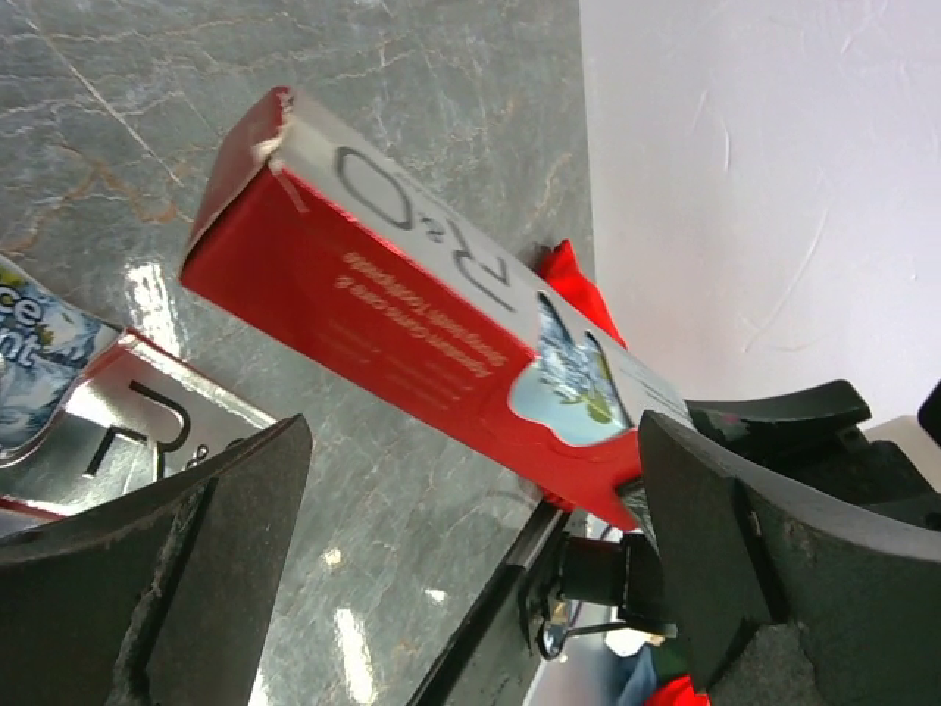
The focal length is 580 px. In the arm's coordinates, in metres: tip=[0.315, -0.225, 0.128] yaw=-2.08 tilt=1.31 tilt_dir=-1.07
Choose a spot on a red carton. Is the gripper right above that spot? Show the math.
Red carton: at (321, 243)
Spot straight below the gripper: (170, 421)
Offset right in the image ≈ -0.043 m (measured parallel to the ground, though from here the point appears right of the landing spot)
Offset up in the image ≈ 0.040 m
Image right, in the arm's axes = (cos(yaw), sin(yaw)) = (cos(-2.08), sin(-2.08)) = (-0.487, -0.873)
Image up, in the arm's axes = (-sin(yaw), cos(yaw)) = (0.873, -0.487)
Move = offset right * image right + offset up * image up = -0.043 * (-0.487, -0.873) + 0.040 * (0.873, -0.487) = (0.056, 0.018) m
Goal = tip + move = (0.315, -0.225) + (0.056, 0.018) = (0.371, -0.207) m
Length of the move = sqrt(0.056^2 + 0.018^2) = 0.059 m
Lined up (within 0.02 m)? 0.059 >= 0.02, so no
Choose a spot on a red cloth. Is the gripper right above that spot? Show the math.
Red cloth: at (560, 271)
Spot straight below the gripper: (170, 421)
Offset right in the image ≈ 0.378 m
Offset up in the image ≈ 0.126 m
Image right, in the arm's axes = (cos(yaw), sin(yaw)) = (cos(-2.08), sin(-2.08)) = (-0.487, -0.873)
Image up, in the arm's axes = (-sin(yaw), cos(yaw)) = (0.873, -0.487)
Move = offset right * image right + offset up * image up = 0.378 * (-0.487, -0.873) + 0.126 * (0.873, -0.487) = (-0.074, -0.391) m
Goal = tip + move = (0.315, -0.225) + (-0.074, -0.391) = (0.241, -0.616) m
Length of the move = sqrt((-0.074)^2 + (-0.391)^2) = 0.398 m
Lined up (within 0.02 m)? 0.398 >= 0.02, so no
